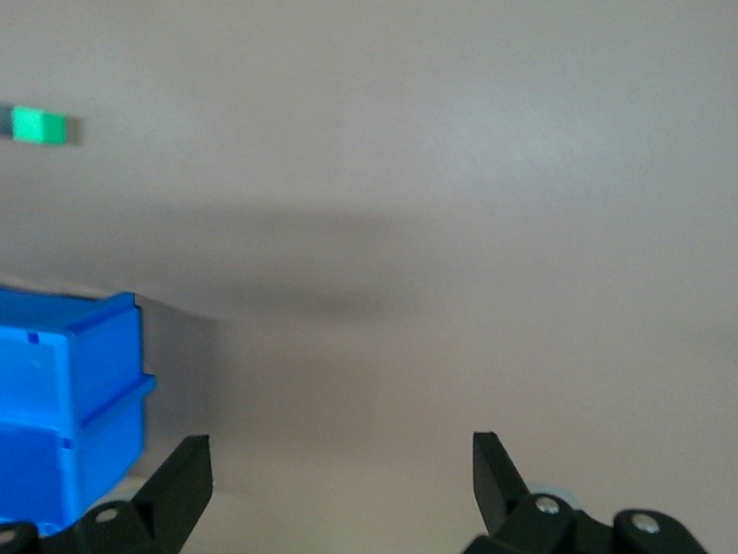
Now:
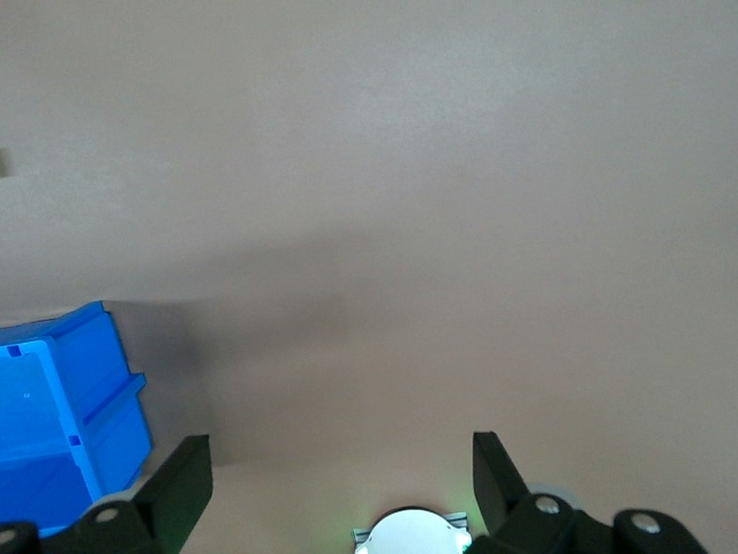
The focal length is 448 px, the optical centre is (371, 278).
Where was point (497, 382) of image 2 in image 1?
hidden
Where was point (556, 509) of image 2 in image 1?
on the gripper
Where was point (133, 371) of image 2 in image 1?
[145, 371]
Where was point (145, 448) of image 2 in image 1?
[136, 453]
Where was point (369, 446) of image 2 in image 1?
[363, 517]
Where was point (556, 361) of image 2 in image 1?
[589, 491]
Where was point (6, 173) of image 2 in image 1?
[78, 143]
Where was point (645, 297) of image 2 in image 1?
[709, 454]
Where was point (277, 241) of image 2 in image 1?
[329, 285]
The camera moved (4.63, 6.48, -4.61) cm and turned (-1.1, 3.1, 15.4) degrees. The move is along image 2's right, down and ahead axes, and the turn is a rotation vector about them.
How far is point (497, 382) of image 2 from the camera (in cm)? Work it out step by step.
Same point in image 1: hidden, so can't triangulate
Estimated depth ≈ 64.5 cm
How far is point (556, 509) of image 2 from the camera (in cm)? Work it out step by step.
Same point in image 1: it moves with the camera, so can't triangulate
Estimated depth ≈ 10.1 cm
